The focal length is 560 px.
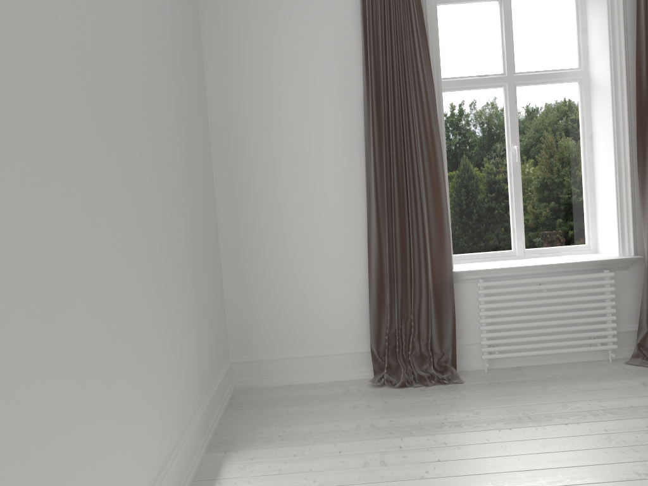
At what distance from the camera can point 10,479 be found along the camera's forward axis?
1.13m

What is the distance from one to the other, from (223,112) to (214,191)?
516 millimetres

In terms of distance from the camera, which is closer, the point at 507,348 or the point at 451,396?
the point at 451,396

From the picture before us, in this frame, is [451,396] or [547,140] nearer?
[451,396]

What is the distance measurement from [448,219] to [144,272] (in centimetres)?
211

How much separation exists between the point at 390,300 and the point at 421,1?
1900mm

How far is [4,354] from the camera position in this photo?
114 centimetres

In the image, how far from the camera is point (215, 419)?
3.06 m

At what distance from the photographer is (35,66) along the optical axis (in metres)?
1.37

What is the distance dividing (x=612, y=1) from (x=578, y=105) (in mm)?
698

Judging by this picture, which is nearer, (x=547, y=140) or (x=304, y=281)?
(x=304, y=281)

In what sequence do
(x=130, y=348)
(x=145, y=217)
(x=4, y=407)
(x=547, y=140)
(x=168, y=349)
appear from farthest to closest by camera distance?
(x=547, y=140), (x=168, y=349), (x=145, y=217), (x=130, y=348), (x=4, y=407)

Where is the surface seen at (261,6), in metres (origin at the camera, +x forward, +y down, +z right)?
(3.61, -1.52, -0.40)

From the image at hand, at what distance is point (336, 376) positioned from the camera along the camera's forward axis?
3732mm

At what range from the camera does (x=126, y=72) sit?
81.0 inches

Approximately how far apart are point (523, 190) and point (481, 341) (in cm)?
117

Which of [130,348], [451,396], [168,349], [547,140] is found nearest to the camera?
[130,348]

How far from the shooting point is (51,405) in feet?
4.34

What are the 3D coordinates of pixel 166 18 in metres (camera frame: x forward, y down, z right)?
(2.73, -1.09, -0.77)

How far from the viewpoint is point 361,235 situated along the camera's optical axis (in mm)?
3700

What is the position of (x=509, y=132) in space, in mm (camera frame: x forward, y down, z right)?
(3999, -787, 1323)

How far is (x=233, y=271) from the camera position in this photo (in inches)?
146

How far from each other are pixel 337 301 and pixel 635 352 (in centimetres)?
197
